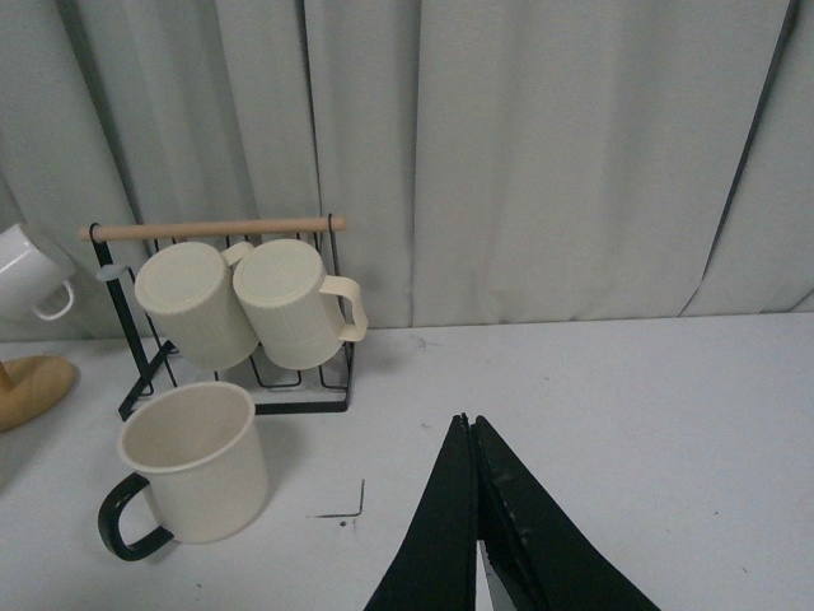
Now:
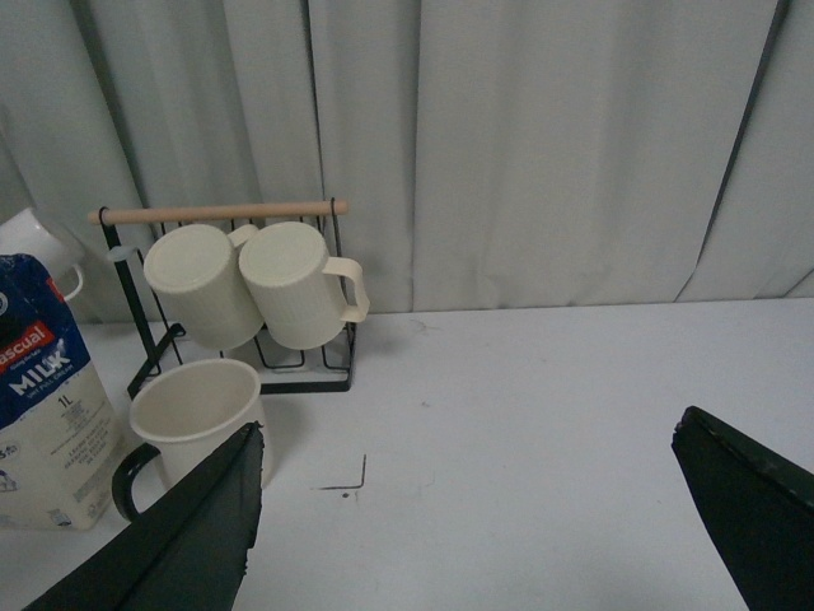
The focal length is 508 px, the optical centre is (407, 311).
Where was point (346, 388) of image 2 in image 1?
[344, 408]
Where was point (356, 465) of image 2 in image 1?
[354, 491]
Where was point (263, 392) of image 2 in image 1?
[259, 413]
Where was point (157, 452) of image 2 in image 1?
[146, 483]
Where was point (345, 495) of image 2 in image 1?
[342, 524]
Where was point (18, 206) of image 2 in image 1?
[7, 222]
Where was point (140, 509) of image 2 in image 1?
[128, 542]
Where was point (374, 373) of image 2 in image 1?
[373, 392]
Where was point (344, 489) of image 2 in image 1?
[341, 517]
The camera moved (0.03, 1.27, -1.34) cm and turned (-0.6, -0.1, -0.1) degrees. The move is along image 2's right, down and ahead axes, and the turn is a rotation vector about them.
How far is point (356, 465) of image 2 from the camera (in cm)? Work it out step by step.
In image 1: (354, 491)
Lens distortion: small
Without the rotation = (354, 491) rotated by (0.6, 0.1, 0.1) degrees = (355, 485)
Parallax in y = 485 - 465 = 20 px
Pixels from centre = 485 - 311 = 174 px
Depth = (focal length * move down - pixels from centre * move ahead) / parallax = (508 * 1.27 - 174 * (-1.34)) / 20 = (645.16 - (-233.16)) / 20 = 878.32 / 20 = 43.9 cm
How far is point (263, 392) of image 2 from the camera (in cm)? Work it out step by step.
In image 1: (259, 413)
Lens distortion: small
Without the rotation = (259, 413) rotated by (0.6, 0.1, 0.1) degrees = (260, 407)
Parallax in y = 407 - 392 = 15 px
Pixels from centre = 407 - 311 = 96 px
Depth = (focal length * move down - pixels from centre * move ahead) / parallax = (508 * 1.27 - 96 * (-1.34)) / 15 = (645.16 - (-128.64)) / 15 = 773.8 / 15 = 51.6 cm
